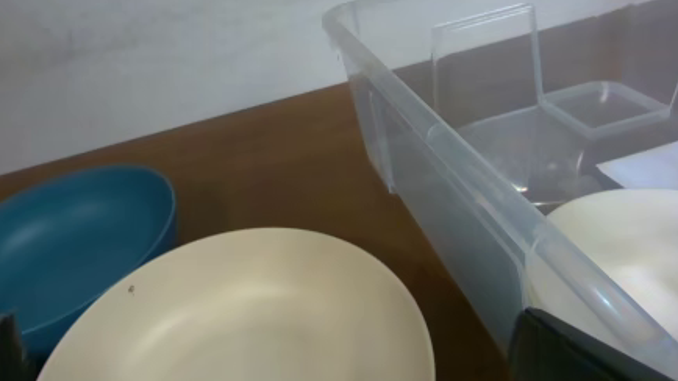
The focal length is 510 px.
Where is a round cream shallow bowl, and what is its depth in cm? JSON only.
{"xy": [256, 341], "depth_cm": 31.3}
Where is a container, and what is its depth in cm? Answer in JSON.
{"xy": [569, 58], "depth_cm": 46.3}
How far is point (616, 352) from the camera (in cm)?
7.3
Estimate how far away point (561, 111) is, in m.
0.456
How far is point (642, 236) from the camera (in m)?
0.252
